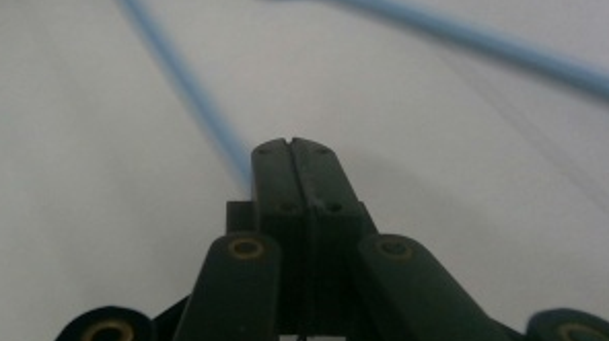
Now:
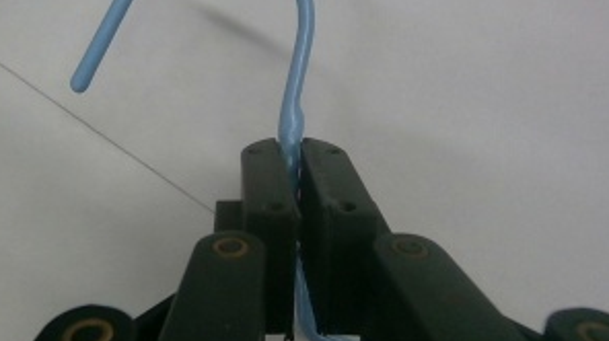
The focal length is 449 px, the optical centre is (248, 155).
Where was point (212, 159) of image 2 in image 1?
[576, 108]
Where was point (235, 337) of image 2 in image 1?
on the gripper
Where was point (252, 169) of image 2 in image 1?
on the gripper
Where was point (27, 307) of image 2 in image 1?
hidden
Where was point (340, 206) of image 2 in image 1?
on the gripper
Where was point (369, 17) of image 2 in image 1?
out of view
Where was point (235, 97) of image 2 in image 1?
out of view
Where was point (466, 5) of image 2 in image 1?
out of view
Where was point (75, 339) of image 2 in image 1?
on the gripper
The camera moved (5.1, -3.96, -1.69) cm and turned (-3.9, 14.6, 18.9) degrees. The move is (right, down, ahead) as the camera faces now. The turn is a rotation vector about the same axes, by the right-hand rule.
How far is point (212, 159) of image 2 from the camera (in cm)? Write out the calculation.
Same point in image 1: (576, 108)
Lens distortion: small
Without the rotation = (576, 108) rotated by (3.9, -14.6, -18.9) degrees = (398, 10)
Shift in x = 398 - 212 = 186 px
Pixels from centre = 398 - 248 = 150 px
Depth = (focal length * move right - pixels from centre * move ahead) / shift = (449 * 5.1 - 150 * (-1.69)) / 186 = (2289.9 - (-253.5)) / 186 = 2543.4 / 186 = 13.7 cm
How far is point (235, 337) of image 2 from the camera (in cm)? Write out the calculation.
Same point in image 1: it moves with the camera, so can't triangulate
Depth ≈ 4.9 cm
